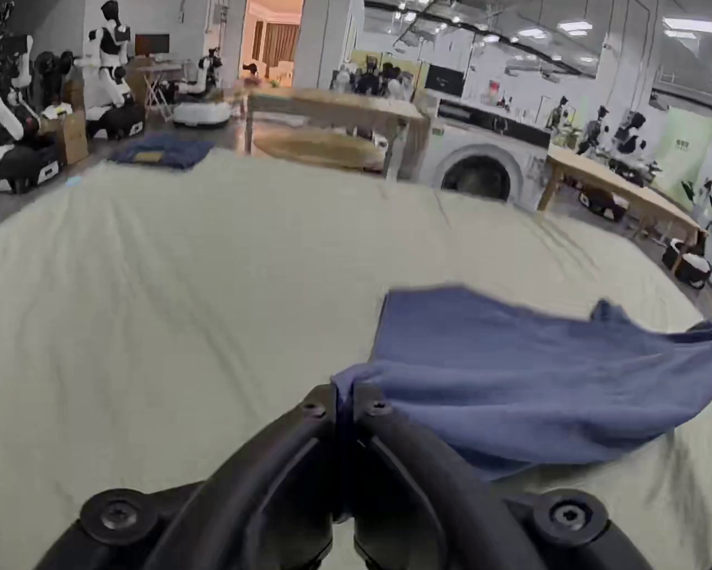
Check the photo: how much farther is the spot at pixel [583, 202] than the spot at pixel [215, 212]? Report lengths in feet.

9.8

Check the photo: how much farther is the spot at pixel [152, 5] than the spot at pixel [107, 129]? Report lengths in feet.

2.2

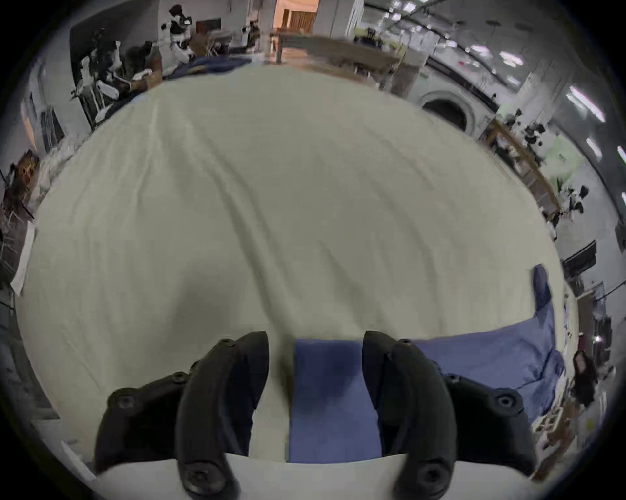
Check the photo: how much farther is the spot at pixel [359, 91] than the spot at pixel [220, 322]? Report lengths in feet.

1.0

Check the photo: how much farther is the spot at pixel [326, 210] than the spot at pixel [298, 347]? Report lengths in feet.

0.2

